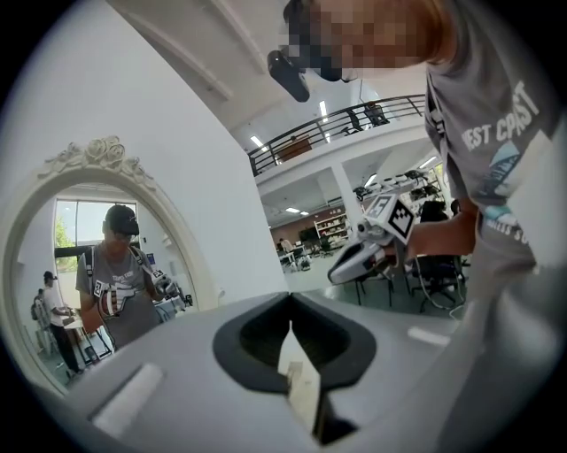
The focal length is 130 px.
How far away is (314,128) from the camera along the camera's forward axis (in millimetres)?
2786

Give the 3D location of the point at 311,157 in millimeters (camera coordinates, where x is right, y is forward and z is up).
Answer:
(520, 2592, 1446)

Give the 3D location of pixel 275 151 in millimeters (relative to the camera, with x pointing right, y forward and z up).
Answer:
(-294, 3152, 1928)

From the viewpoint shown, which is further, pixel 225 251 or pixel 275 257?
pixel 275 257

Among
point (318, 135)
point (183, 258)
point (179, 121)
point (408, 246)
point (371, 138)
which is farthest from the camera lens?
point (318, 135)

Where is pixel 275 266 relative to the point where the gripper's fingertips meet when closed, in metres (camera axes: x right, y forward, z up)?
(-0.080, 0.777, -0.221)

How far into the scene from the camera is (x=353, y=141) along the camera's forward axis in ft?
7.641

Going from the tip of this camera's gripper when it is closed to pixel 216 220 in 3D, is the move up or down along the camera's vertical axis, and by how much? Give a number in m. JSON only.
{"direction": "up", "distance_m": 0.078}

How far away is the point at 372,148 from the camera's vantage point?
2300mm

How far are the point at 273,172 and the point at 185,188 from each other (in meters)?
2.702

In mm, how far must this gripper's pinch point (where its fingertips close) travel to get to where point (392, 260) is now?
219

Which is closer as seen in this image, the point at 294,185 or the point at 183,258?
the point at 183,258

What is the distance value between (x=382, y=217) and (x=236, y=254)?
21.20 inches

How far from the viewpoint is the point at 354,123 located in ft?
8.611

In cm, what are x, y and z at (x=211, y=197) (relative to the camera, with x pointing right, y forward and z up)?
(-31.5, 51.1, 12.2)

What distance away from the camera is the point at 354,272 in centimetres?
21.8

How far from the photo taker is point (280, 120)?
14.258 ft

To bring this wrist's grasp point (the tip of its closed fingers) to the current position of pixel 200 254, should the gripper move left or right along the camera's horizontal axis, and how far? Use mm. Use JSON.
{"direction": "left", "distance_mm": 273}

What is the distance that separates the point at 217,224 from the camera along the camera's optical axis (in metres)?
0.504

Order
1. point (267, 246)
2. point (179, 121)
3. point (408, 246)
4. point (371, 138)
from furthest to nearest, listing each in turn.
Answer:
point (371, 138) → point (267, 246) → point (179, 121) → point (408, 246)

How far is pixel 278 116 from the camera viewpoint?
4.112m

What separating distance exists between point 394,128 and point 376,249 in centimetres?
360.3

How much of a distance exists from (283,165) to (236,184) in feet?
7.603

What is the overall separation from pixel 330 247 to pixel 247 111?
661.9cm

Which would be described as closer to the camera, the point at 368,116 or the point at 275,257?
the point at 275,257

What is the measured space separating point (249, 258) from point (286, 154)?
10.009 feet

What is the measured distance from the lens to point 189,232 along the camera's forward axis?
0.350 meters
